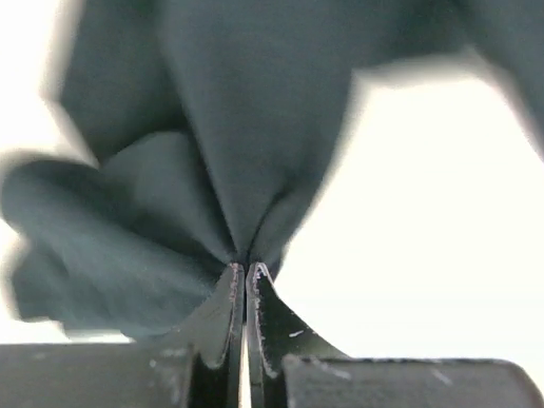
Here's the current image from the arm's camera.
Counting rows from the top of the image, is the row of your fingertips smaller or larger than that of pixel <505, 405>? smaller
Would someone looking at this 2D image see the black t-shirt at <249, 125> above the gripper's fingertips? yes
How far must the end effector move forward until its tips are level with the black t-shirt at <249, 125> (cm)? about 9.6 cm
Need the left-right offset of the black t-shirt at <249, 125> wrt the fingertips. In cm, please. right by 0.1 cm
